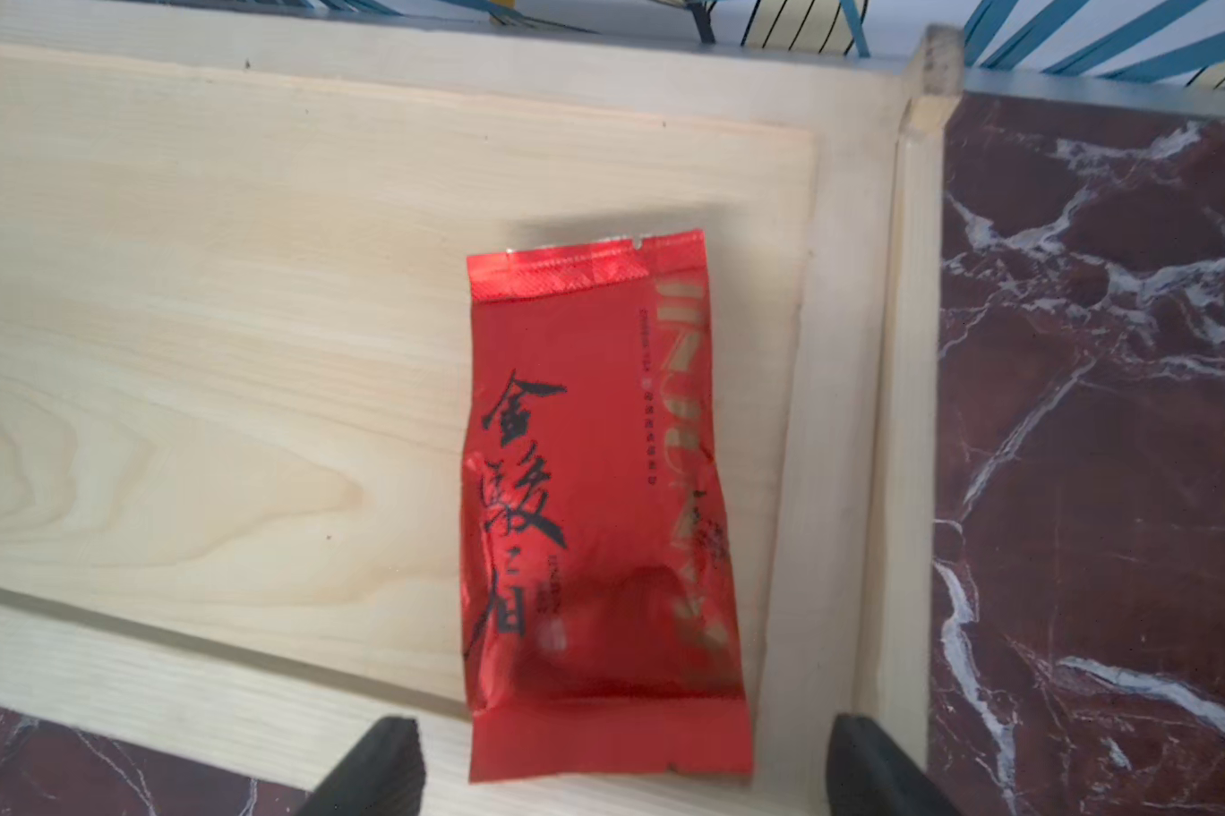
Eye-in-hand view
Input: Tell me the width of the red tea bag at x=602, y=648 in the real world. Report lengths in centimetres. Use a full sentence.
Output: The physical width of the red tea bag at x=602, y=648 comes out to 5.3 centimeters.
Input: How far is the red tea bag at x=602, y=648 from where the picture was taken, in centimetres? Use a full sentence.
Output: From the lens, the red tea bag at x=602, y=648 is about 11.3 centimeters away.
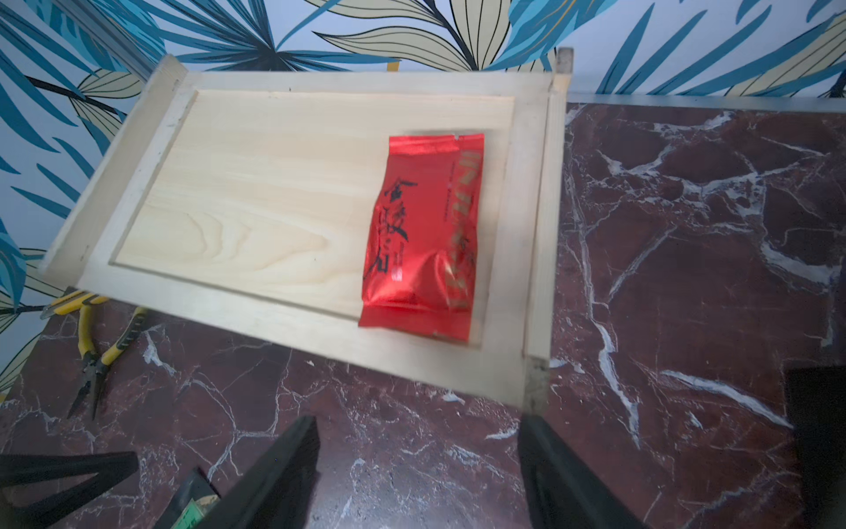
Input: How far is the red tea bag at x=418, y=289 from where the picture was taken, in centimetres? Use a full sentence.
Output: From the lens, the red tea bag at x=418, y=289 is about 14.1 centimeters away.
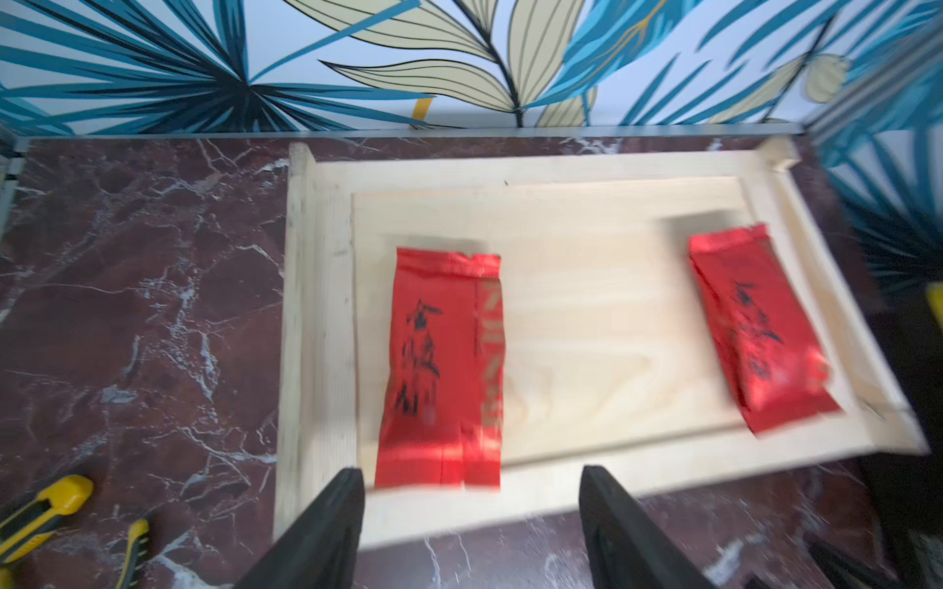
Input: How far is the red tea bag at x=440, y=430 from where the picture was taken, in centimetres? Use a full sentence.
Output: From the lens, the red tea bag at x=440, y=430 is about 14.5 centimeters away.
